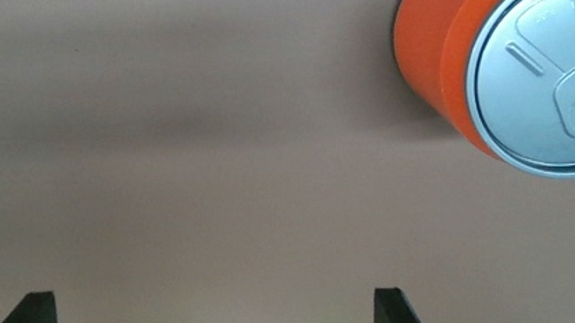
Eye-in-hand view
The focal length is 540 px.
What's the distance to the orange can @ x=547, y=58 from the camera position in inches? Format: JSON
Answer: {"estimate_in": 15.2}
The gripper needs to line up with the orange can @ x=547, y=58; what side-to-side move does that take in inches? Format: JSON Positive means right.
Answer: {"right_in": 9.0}
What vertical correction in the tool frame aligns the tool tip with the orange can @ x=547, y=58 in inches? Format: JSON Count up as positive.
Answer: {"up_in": 2.5}
